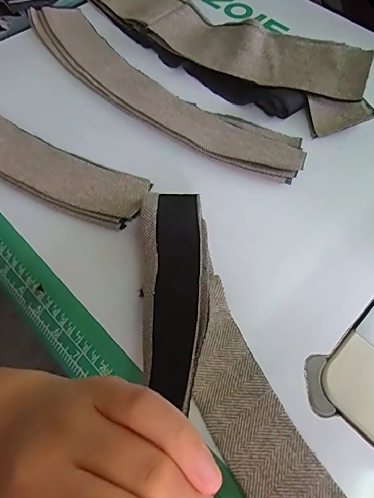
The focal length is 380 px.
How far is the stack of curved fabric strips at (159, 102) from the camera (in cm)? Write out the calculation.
Endpoints: (28, 17), (296, 175)
True span ≈ 34.4 cm
Span in the image = sqrt((296 - 28)^2 + (175 - 17)^2) = 311 px
Depth = focal length * true span / span in the image = 380 * 34.4 / 311 = 42.0 cm
